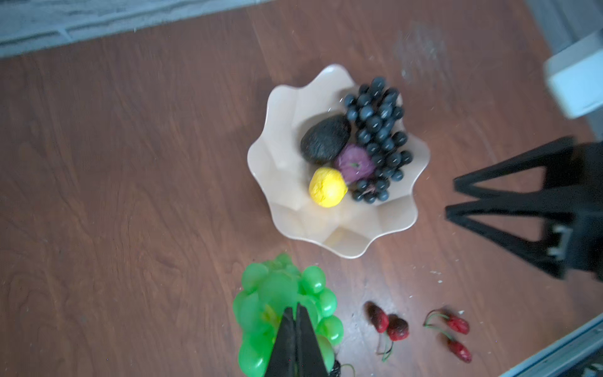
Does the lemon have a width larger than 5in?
No
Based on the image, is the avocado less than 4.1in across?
Yes
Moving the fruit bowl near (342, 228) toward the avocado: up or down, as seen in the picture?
Up
